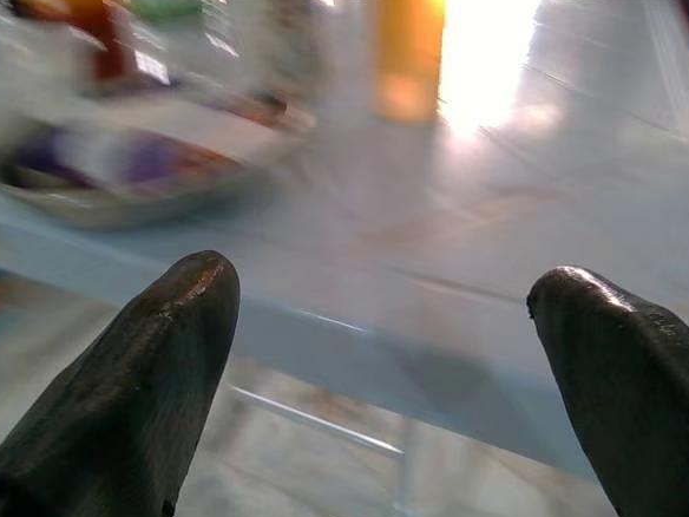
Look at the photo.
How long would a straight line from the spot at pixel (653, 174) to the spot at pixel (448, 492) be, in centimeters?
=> 76.1 cm
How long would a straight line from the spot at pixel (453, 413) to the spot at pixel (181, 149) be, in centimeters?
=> 17.8 cm
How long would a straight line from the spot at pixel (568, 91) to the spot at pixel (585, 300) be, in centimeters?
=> 37.9 cm
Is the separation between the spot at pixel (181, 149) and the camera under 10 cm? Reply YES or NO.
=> NO
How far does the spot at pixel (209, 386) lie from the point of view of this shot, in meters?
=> 0.086 m
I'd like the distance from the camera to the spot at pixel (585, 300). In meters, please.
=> 0.084 m
